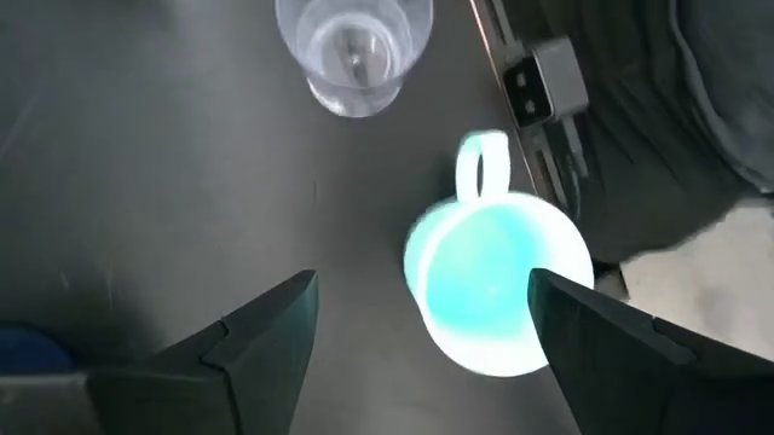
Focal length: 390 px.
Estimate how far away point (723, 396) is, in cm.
5.1
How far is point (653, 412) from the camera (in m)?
0.063
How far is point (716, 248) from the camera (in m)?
1.214
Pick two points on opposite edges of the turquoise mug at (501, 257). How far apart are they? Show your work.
Real size ≈ 8.8 cm
Edge pixels: (444, 352), (538, 197)
Size in the image = sqrt((538 - 444)^2 + (352 - 197)^2) = 181 px
